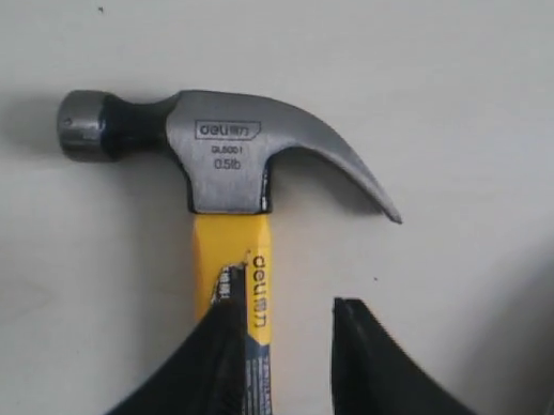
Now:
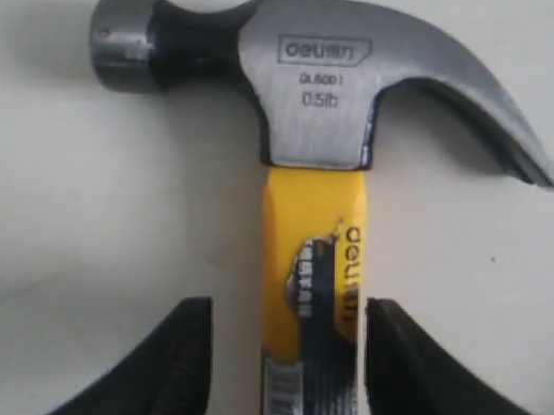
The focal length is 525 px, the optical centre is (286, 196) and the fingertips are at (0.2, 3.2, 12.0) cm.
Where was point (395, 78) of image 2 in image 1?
[279, 148]
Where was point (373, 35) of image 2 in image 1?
[262, 118]
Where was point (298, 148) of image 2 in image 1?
[214, 199]
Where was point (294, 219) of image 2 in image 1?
[214, 252]
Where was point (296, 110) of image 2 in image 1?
[211, 172]
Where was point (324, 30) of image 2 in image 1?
[227, 115]
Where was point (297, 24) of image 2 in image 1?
[207, 111]
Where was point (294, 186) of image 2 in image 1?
[213, 227]
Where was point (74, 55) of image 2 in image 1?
[44, 135]
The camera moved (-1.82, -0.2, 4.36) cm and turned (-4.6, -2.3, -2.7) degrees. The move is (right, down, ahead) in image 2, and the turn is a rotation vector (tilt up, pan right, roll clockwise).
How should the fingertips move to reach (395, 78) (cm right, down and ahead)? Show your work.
Same point in image 1: (279, 148)
Lens distortion: small
Corrected for the turn = (279, 148) rotated by (4.6, 2.3, 2.7) degrees = (303, 105)
Disparity in x = 303 - 395 = -92 px
Pixels from centre = 303 - 286 = 17 px
Depth = (focal length * move right - pixels from centre * move ahead) / disparity = (525 * (-1.82) - 17 * 4.36) / (-92) = (-955.5 - 74.12) / (-92) = -1029.62 / (-92) = 11.2 cm
Right of the camera = (x - centre x) * depth / focal length = (395 - 286) * 11.2 / 525 = 2.3 cm
Down from the camera = (y - centre y) * depth / focal length = (78 - 196) * 11.2 / 525 = -2.5 cm
Offset = (right, down, depth) - fingertips = (2.3, -2.5, 11.2) - (0.2, 3.2, 12.0) = (2.1, -5.7, -0.8) cm
Between the fingers? no
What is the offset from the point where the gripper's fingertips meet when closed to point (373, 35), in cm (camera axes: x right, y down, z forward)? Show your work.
Same point in image 1: (262, 118)
Lens distortion: small
Corrected for the turn = (262, 118) rotated by (4.6, 2.3, 2.7) degrees = (288, 74)
Disparity in x = 288 - 373 = -85 px
Pixels from centre = 288 - 286 = 2 px
Depth = (focal length * move right - pixels from centre * move ahead) / disparity = (525 * (-1.82) - 2 * 4.36) / (-85) = (-955.5 - 8.72) / (-85) = -964.22 / (-85) = 11.3 cm
Right of the camera = (x - centre x) * depth / focal length = (373 - 286) * 11.3 / 525 = 1.9 cm
Down from the camera = (y - centre y) * depth / focal length = (35 - 196) * 11.3 / 525 = -3.5 cm
Offset = (right, down, depth) - fingertips = (1.9, -3.5, 11.3) - (0.2, 3.2, 12.0) = (1.7, -6.7, -0.7) cm
Between the fingers? no
